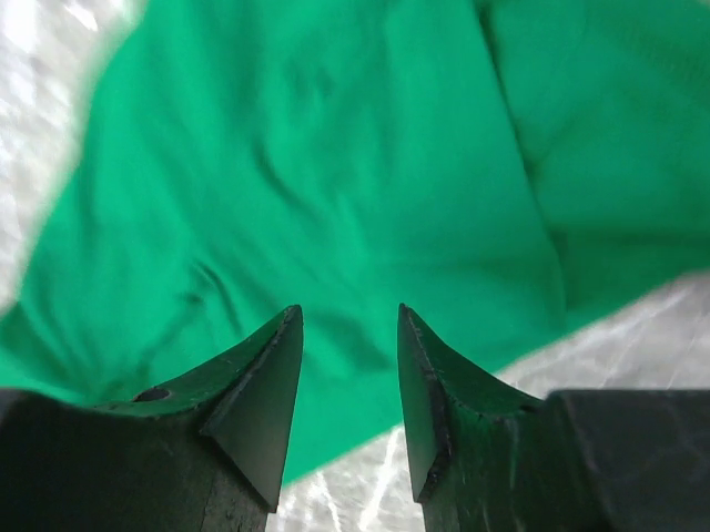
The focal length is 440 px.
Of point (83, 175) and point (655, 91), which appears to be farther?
point (83, 175)

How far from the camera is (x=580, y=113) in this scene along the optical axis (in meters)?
0.151

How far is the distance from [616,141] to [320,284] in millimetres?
136

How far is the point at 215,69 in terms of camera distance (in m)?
0.199

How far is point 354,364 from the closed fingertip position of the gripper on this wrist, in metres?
0.079

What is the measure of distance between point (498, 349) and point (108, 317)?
246 millimetres

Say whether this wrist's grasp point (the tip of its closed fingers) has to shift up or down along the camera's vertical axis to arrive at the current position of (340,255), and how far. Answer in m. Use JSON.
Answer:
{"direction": "up", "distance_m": 0.022}

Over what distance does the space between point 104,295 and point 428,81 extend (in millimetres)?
240

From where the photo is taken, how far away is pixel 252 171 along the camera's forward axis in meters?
0.209

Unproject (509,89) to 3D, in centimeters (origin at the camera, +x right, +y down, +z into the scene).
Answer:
(5.3, -6.3, 15.7)

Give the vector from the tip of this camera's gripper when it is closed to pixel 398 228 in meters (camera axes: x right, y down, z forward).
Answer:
(0.021, -0.034, 0.042)

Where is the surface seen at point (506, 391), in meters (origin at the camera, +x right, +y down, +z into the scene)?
(0.025, 0.023, 0.078)

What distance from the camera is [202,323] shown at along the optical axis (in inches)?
9.87

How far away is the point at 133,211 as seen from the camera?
9.68 inches

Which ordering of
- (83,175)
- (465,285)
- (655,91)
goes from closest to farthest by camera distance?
(655,91), (465,285), (83,175)

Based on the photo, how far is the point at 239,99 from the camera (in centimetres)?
19.9

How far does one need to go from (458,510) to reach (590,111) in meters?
0.140

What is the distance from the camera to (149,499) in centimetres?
5.3

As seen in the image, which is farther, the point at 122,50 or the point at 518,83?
the point at 122,50

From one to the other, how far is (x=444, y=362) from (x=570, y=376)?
0.398ft

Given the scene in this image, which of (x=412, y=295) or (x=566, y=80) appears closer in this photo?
(x=566, y=80)

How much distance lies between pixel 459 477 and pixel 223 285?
7.61 inches

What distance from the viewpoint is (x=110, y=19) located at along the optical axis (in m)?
0.213

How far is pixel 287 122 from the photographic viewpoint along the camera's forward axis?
19.4 cm

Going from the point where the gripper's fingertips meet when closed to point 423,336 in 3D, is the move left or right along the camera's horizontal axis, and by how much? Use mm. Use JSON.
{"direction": "right", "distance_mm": 21}

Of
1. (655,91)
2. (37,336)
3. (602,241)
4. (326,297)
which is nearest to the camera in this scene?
(655,91)

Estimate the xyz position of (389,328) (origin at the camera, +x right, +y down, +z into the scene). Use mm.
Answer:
(12, 31, 208)
